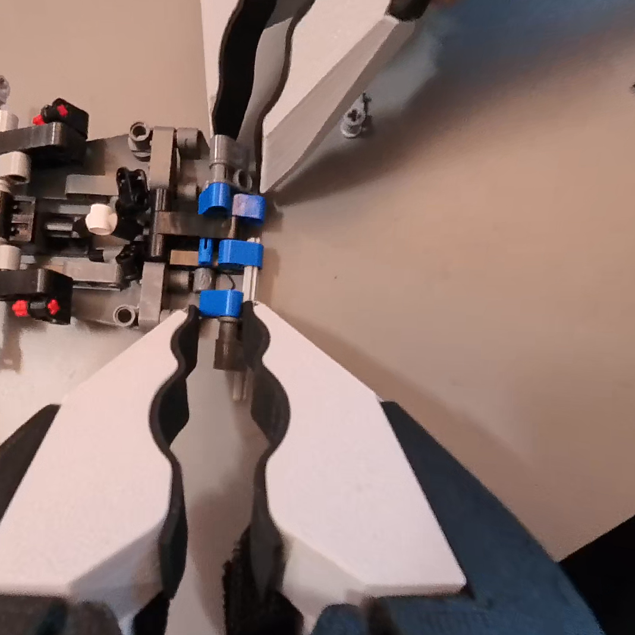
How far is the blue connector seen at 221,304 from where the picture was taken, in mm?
147 millimetres.
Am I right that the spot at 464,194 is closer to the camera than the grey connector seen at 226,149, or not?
No.
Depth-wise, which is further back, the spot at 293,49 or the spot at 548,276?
The spot at 548,276.
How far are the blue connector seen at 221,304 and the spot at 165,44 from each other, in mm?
114 millimetres.
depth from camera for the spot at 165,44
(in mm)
188 millimetres.
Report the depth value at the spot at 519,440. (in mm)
173 millimetres.
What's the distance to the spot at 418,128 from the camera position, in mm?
192 millimetres.
